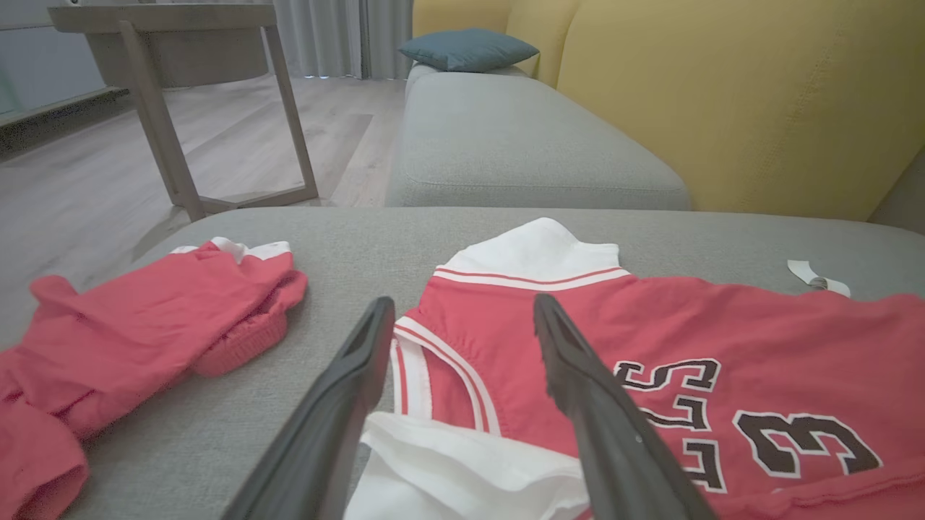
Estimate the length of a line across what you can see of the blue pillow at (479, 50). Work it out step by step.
True span ≈ 64.3 cm
Endpoints: (399, 50), (538, 50)
Span in the image = 538 − 399 = 139 px
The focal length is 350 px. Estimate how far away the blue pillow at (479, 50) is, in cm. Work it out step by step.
Depth = focal length × true span ÷ span in the image = 350 × 64.3 ÷ 139 = 161.9 cm
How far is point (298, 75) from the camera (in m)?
3.22
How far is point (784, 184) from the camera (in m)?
0.57
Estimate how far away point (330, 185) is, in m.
1.33
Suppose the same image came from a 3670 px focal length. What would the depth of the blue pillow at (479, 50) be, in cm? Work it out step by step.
Depth = focal length × true span ÷ span in the image = 3670 × 64.3 ÷ 139 = 1697.7 cm
